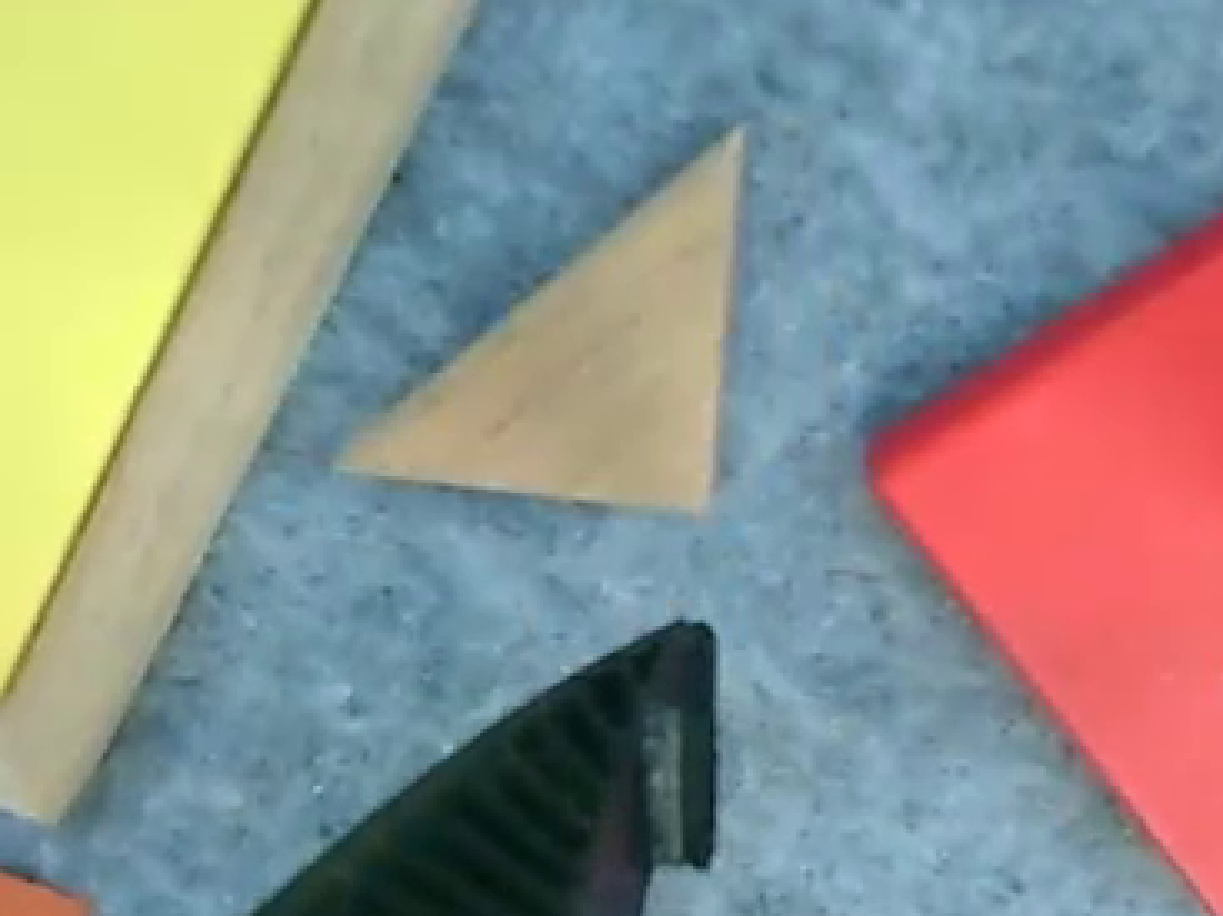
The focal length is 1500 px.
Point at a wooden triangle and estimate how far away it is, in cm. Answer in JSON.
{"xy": [594, 378], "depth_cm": 13.5}
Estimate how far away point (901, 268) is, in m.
0.133
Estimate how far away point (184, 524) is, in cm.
13.4
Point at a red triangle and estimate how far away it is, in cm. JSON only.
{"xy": [1221, 487], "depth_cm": 13.2}
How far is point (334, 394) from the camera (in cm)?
13.9
